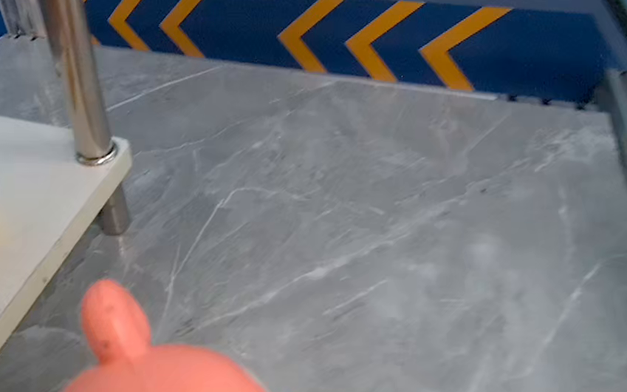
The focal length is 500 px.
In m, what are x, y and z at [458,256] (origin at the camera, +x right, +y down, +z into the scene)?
(0.095, 0.041, 0.387)

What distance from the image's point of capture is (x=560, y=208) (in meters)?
0.436

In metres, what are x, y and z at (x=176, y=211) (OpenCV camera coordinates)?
(-0.114, 0.011, 0.392)

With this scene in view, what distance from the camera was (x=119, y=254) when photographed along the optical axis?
35.0 cm

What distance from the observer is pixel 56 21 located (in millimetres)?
267

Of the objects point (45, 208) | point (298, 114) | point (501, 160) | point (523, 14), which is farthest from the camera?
point (523, 14)

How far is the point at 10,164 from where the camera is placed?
1.025ft

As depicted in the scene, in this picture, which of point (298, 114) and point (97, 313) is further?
point (298, 114)

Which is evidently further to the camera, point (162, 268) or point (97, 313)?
point (162, 268)

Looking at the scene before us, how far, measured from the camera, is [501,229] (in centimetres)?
41.2

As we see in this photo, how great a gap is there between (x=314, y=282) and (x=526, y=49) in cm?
38.9

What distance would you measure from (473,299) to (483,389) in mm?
63

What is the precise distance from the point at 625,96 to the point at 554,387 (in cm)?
35.1

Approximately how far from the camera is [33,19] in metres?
0.677

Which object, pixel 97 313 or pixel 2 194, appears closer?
pixel 97 313

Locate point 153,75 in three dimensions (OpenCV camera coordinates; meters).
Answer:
(-0.188, -0.131, 0.556)

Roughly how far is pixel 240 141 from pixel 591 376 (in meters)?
0.303

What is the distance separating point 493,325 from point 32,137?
0.338m

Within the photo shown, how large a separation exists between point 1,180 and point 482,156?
1.283 ft

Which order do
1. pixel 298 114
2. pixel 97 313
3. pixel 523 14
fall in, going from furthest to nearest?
pixel 523 14 → pixel 298 114 → pixel 97 313

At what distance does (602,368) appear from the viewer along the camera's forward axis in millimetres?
331

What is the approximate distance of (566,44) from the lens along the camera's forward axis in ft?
1.979

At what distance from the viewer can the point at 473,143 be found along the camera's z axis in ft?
1.620
